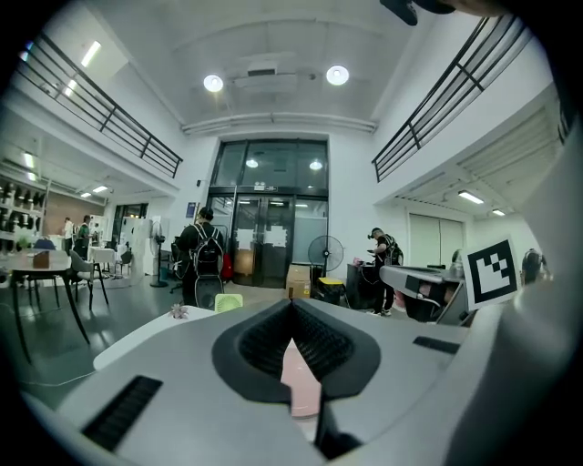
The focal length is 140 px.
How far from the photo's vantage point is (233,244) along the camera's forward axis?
3.793 meters

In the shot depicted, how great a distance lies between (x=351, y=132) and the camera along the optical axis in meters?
3.796

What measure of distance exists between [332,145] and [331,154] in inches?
14.27

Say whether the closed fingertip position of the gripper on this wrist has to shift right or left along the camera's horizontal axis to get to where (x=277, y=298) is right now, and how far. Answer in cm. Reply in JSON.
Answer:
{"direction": "left", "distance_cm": 30.9}

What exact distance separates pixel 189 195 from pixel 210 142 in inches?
78.58

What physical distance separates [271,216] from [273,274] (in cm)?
161.8

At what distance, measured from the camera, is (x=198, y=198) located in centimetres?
367.5

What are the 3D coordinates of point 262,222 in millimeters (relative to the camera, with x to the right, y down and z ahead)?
(-778, -235, 3831)

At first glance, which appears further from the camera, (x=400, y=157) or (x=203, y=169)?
(x=203, y=169)

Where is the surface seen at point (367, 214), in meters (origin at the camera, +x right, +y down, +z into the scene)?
(2.103, -0.454, 3.489)

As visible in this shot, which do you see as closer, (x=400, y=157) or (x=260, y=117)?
(x=400, y=157)

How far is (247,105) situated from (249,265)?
5212 millimetres

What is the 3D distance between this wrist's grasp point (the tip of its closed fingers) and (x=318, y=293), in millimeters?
3101

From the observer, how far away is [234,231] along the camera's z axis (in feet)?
12.575

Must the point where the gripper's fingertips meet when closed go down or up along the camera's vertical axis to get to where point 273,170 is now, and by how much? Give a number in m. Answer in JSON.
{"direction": "up", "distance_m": 1.932}

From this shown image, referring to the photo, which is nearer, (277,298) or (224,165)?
(277,298)

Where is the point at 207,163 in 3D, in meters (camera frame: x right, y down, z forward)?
(-2.682, -2.182, 3.817)

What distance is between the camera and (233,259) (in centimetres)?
374.8

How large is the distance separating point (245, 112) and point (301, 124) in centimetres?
185.1

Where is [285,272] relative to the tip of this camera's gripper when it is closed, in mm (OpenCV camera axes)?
(-143, 1080, 3551)

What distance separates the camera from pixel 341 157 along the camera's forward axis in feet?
12.157

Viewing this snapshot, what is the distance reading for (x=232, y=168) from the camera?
164.35 inches

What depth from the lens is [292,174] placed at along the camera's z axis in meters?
4.053

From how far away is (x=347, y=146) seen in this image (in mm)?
3744

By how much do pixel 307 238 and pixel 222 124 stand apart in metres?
4.662
